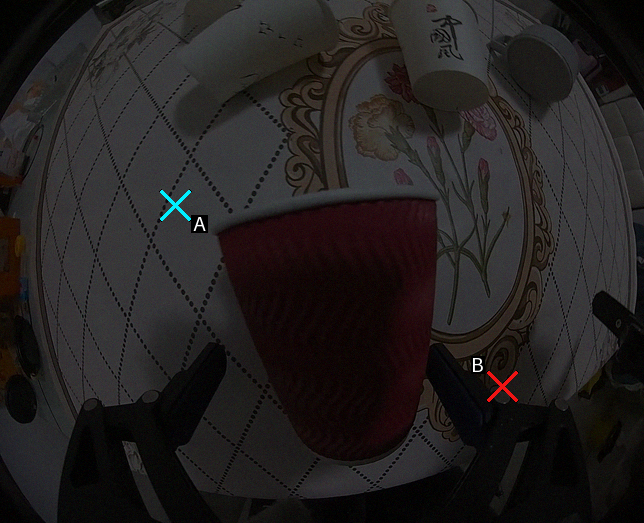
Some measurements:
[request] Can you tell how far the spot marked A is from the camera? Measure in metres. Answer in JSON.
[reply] {"value_m": 0.136}
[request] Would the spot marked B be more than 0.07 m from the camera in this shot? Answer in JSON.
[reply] {"value": true}
